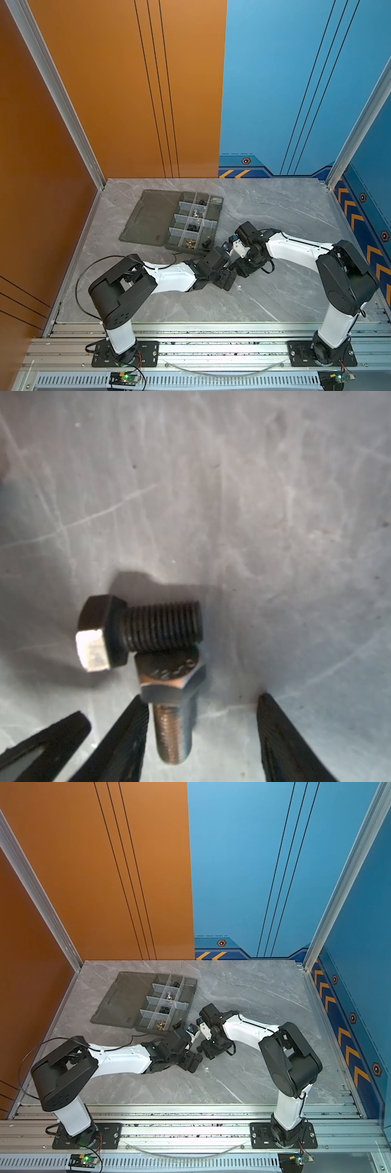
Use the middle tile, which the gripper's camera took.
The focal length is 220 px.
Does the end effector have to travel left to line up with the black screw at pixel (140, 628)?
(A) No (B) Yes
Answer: B
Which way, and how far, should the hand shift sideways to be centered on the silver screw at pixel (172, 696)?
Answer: 9 millimeters to the left
